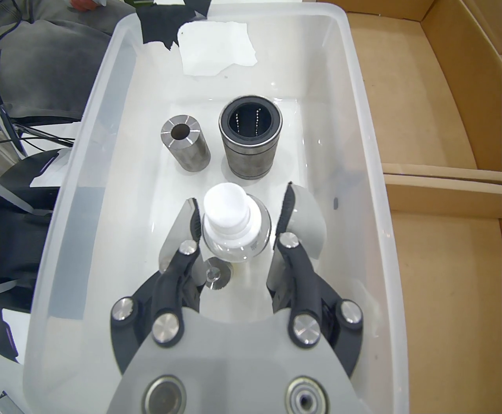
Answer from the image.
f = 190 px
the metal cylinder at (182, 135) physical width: 0.034m
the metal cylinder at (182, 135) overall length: 0.059m
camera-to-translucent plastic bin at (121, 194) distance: 0.171m
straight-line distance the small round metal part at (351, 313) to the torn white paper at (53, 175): 0.694m
